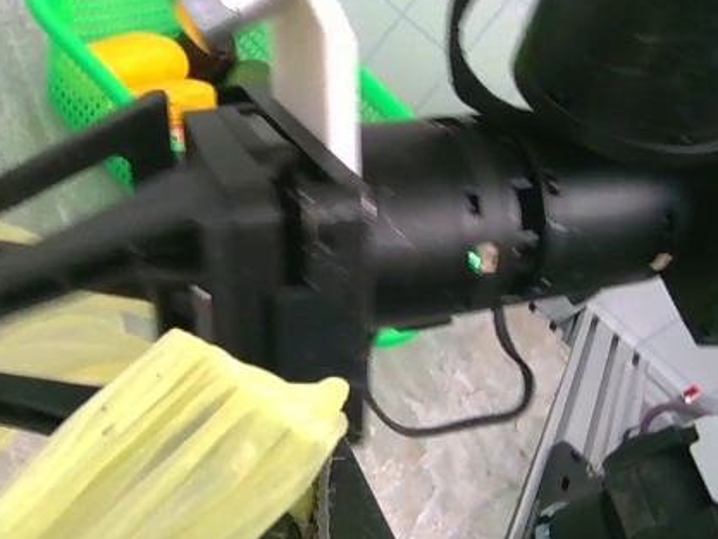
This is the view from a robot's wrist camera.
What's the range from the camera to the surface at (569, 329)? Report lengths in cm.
That's 76.3 cm.
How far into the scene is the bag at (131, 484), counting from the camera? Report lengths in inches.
Its depth is about 3.5 in.
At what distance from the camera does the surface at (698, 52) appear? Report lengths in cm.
The depth is 13.8 cm.
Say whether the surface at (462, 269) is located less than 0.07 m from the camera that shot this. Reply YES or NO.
NO
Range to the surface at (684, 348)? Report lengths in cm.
Looks like 75.9 cm.
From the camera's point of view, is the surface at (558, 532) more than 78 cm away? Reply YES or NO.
NO
